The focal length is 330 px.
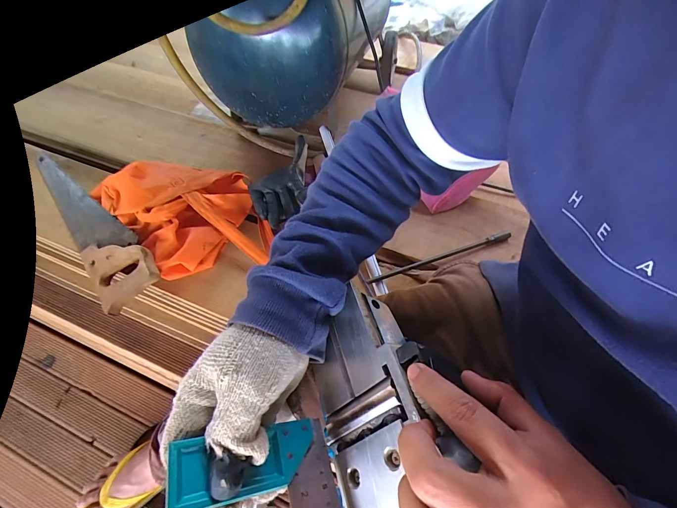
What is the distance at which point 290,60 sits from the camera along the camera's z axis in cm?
61.2

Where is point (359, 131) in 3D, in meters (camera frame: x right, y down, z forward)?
(0.020, -0.119, 0.324)

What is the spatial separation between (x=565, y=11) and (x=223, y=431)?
318 mm

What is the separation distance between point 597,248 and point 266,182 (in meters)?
0.521

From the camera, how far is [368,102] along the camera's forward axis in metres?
1.132

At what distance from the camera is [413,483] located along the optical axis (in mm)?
159

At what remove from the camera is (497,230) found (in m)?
0.610

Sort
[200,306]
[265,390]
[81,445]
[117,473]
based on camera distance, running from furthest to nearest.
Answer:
[81,445] > [117,473] > [200,306] > [265,390]

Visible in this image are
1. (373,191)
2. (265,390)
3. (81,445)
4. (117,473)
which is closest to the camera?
(265,390)

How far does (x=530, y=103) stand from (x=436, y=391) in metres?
0.193

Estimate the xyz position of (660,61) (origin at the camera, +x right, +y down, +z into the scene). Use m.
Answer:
(0.155, -0.093, 0.161)

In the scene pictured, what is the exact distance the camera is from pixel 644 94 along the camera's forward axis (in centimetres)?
16.8

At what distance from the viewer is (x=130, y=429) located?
70.0 cm

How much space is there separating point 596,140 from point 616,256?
6.8cm

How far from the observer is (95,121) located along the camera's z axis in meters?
0.860

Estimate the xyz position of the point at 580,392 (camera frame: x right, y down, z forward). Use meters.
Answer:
(0.171, 0.098, 0.236)

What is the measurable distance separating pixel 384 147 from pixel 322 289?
0.151m

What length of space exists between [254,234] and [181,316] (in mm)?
198

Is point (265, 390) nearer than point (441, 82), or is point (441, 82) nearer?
point (265, 390)

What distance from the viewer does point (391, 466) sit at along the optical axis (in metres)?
0.218

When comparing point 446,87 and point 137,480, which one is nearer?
point 446,87

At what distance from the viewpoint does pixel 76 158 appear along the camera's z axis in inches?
30.83

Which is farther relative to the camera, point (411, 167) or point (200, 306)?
point (200, 306)
